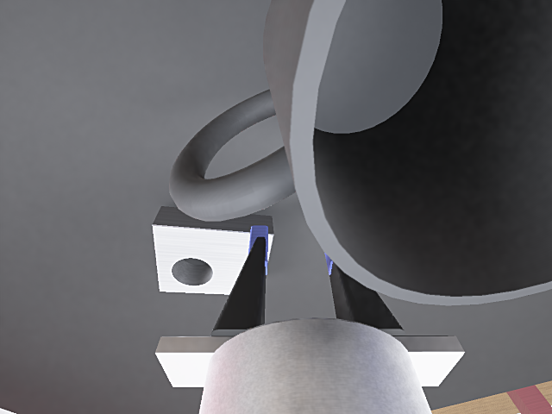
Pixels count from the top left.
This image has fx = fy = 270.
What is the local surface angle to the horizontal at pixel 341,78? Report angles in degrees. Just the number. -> 0
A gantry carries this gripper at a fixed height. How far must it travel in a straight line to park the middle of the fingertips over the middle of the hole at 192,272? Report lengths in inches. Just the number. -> 2.8
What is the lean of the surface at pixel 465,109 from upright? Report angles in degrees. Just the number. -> 0
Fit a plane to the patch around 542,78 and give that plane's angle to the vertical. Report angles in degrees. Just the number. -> 0
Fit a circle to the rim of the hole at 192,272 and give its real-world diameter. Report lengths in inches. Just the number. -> 1.0
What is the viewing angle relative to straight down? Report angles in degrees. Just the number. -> 35
